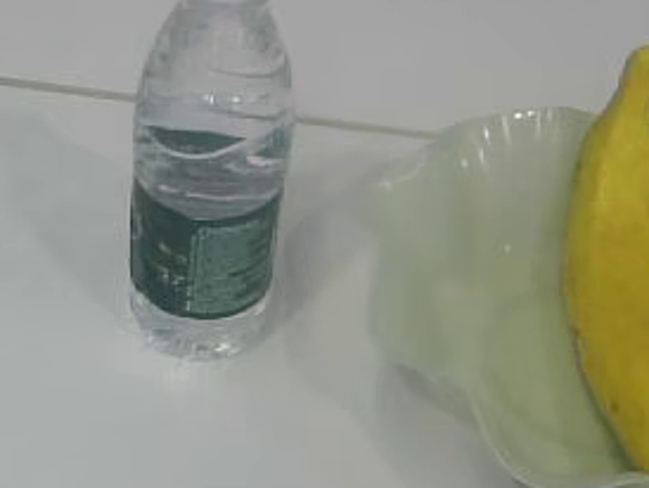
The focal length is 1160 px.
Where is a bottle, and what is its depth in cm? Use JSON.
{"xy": [214, 114], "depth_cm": 39.1}
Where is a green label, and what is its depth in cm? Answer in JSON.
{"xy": [204, 268], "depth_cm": 42.8}
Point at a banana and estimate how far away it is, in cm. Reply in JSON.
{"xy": [645, 375], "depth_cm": 43.5}
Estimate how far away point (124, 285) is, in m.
0.499
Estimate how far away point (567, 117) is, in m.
0.516
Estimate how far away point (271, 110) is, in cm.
39.6
